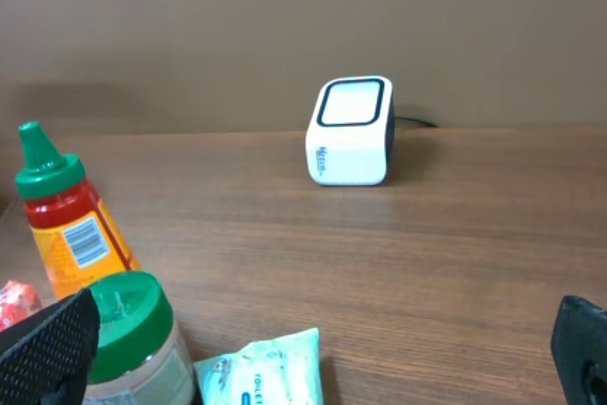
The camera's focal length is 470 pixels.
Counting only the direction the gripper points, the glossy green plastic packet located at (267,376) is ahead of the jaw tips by 11.8 centimeters.
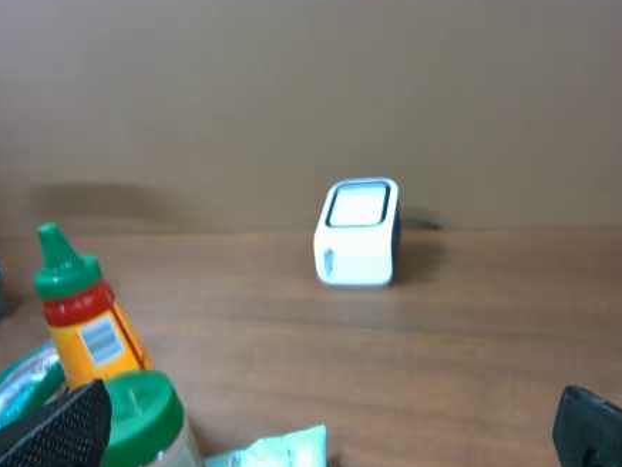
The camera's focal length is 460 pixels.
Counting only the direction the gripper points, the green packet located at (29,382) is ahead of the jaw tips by 21.4 centimeters.
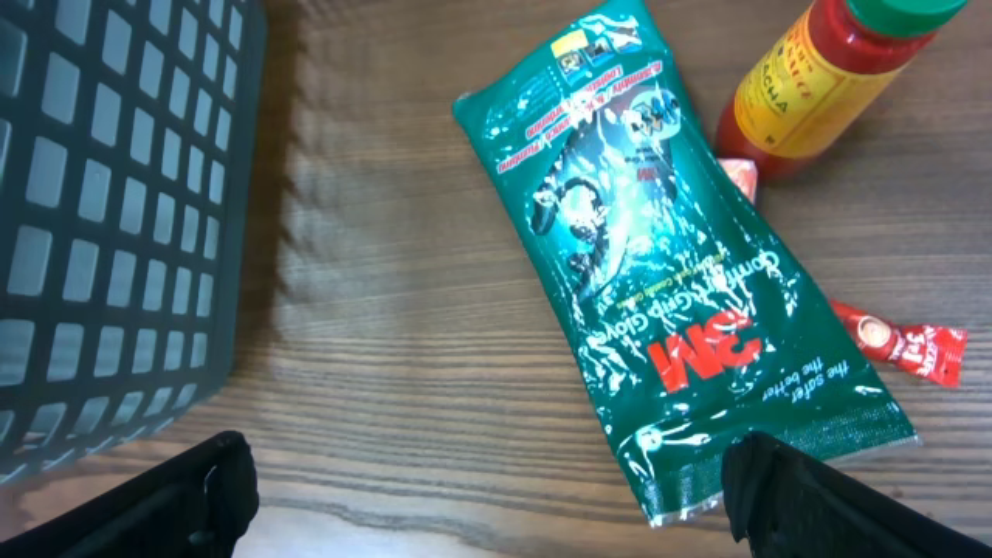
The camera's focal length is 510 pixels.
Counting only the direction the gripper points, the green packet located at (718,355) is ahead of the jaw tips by 15.6 centimeters.
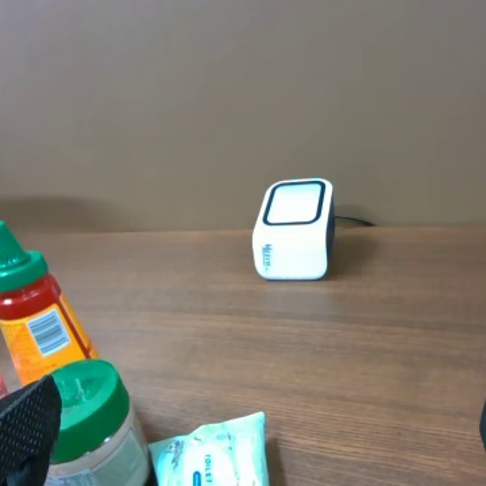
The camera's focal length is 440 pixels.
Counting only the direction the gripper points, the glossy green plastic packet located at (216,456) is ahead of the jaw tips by 11.8 centimeters.
